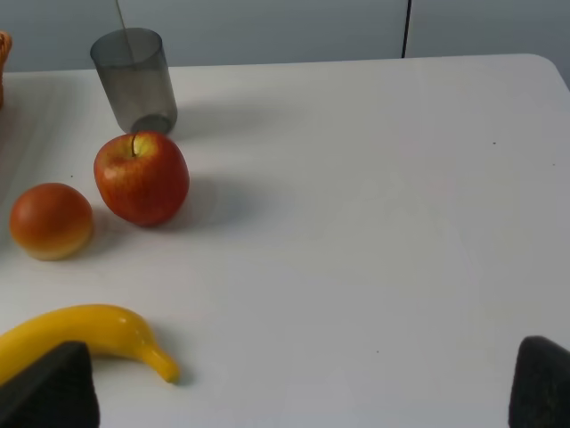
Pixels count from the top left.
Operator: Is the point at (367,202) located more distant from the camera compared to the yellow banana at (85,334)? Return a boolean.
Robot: True
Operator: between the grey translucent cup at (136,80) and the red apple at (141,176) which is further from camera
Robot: The grey translucent cup
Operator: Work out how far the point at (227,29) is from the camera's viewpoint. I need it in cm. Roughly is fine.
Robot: 85 cm
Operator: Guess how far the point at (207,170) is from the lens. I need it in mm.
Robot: 536 mm
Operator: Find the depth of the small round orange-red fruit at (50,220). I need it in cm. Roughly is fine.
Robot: 43 cm
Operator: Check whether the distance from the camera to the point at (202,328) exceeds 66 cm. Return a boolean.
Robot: False
